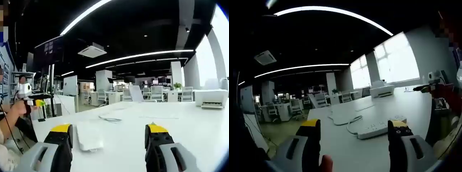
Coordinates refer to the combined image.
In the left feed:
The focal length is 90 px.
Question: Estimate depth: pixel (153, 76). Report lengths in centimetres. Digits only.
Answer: 554.6

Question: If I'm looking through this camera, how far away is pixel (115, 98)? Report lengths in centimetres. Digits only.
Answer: 380.4

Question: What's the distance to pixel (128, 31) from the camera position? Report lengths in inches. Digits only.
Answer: 102.4

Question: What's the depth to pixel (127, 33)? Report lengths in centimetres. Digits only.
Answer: 267.9

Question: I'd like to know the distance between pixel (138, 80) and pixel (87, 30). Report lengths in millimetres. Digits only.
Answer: 4534

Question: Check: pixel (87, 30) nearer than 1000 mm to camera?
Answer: No.

